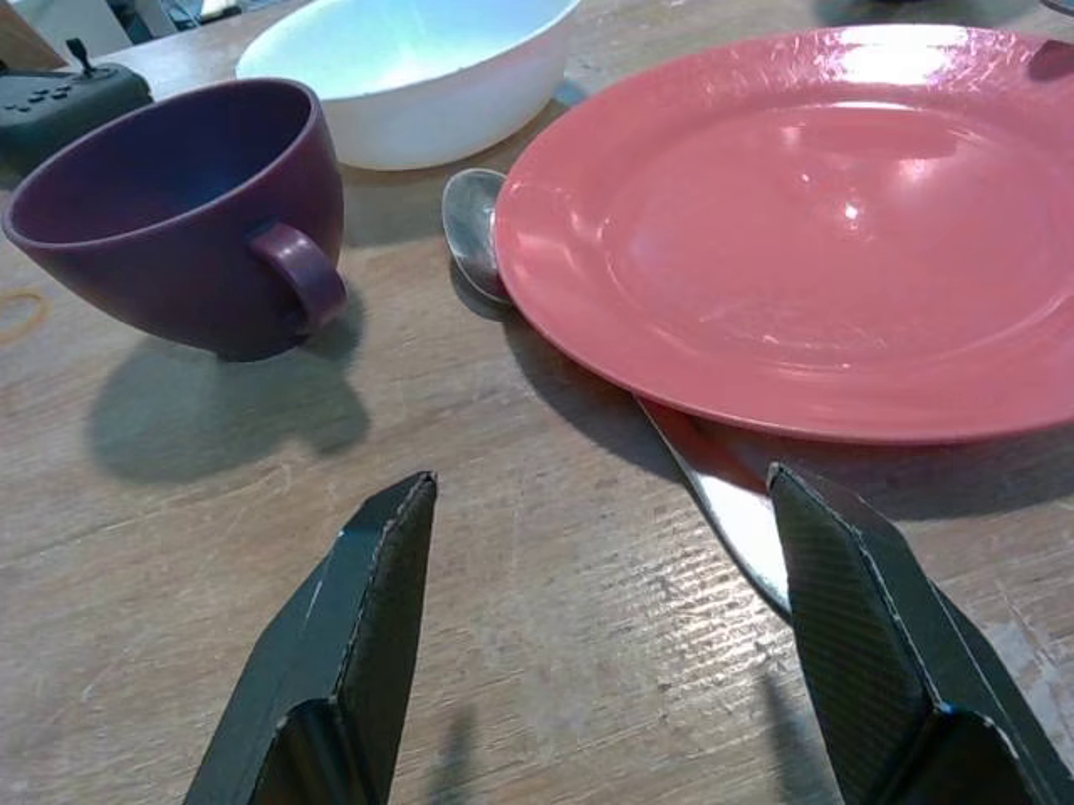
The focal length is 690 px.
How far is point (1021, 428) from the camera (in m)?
0.14
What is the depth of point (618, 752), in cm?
12.9
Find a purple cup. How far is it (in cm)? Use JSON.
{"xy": [183, 218], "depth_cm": 17.6}
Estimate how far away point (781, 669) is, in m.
0.13
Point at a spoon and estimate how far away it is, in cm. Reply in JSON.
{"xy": [477, 228], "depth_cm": 23.9}
